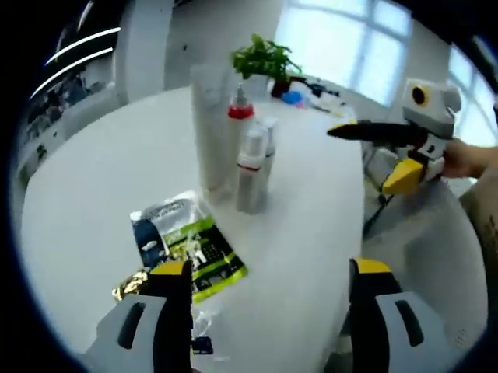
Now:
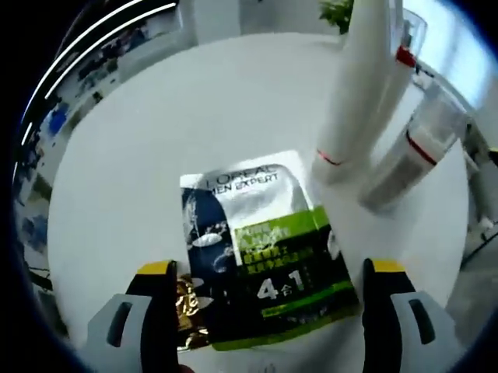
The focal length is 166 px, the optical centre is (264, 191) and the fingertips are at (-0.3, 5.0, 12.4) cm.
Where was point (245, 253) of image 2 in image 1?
[171, 248]
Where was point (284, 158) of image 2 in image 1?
[186, 194]
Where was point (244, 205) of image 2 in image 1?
[167, 223]
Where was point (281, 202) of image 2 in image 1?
[187, 218]
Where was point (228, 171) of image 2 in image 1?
[157, 207]
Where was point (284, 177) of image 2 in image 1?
[187, 204]
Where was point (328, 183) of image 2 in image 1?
[217, 204]
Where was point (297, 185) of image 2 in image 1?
[195, 207]
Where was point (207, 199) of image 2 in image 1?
[147, 224]
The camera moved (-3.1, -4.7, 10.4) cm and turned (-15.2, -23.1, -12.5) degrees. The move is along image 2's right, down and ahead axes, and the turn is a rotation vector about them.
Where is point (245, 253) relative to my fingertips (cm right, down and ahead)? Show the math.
Same point in image 1: (171, 248)
Lens distortion: large, but it has little effect on this depth
Without the rotation = (171, 248) rotated by (15.2, 23.1, 12.5) degrees = (244, 186)
Shift in y = 186 − 253 = -67 px
Pixels from centre = 186 − 191 = -5 px
Depth = (focal length × move down − pixels from centre × move ahead) ÷ shift = (166 × (-4.7) − (-5) × 10.4) ÷ (-67) = (-780.2 − (-52)) ÷ (-67) = -728.2 ÷ (-67) = 10.9 cm
Right of the camera ≈ -1.3 cm
Down from the camera ≈ 4.4 cm
From the fingertips = (right, down, depth) − fingertips = (-1.3, 4.4, 10.9) − (-0.3, 5.0, 12.4) = (-1.0, -0.6, -1.5) cm
Between the fingers? yes
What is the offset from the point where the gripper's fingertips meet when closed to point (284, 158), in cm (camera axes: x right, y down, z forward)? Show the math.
Same point in image 1: (186, 194)
Lens distortion: too large to triangulate
Estimated depth ≈ 16.3 cm
Right of the camera = (x − centre x) × depth ÷ focal length = (284 − 264) × 16.3 ÷ 166 = 2.0 cm
Down from the camera = (y − centre y) × depth ÷ focal length = (158 − 191) × 16.3 ÷ 166 = -3.2 cm
From the fingertips = (right, down, depth) − fingertips = (2.0, -3.2, 16.3) − (-0.3, 5.0, 12.4) = (2.3, -8.2, 3.9) cm
Between the fingers? no
